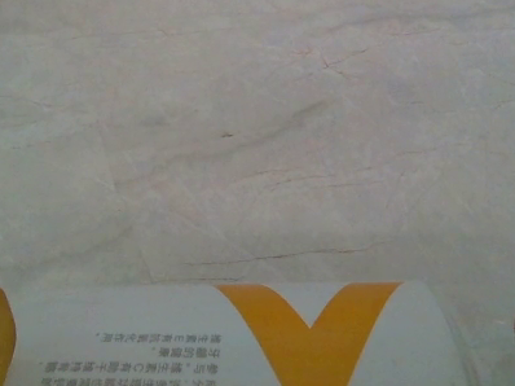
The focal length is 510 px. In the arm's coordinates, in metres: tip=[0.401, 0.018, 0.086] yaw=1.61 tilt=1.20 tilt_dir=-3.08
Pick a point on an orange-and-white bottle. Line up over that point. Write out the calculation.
Orange-and-white bottle: at (236, 354)
Going straight down, the gripper lands at: (267, 334)
Gap right in the picture: about -0.006 m
Gap up in the picture: about -0.004 m
Picture right, in the arm's axes = (cos(yaw), sin(yaw)) = (cos(1.61), sin(1.61)) = (-0.039, 0.999)
Picture up, in the arm's axes = (-sin(yaw), cos(yaw)) = (-0.999, -0.039)
Move = gap right * picture right + gap up * picture up = -0.006 * (-0.039, 0.999) + (-0.004) * (-0.999, -0.039) = (0.004, -0.006) m
Target = tip + move = (0.401, 0.018) + (0.004, -0.006) = (0.405, 0.012) m
Distance to move = sqrt(0.004^2 + (-0.006)^2) = 0.007 m
Already lined up (within 0.02 m)? 0.007 < 0.02, so yes
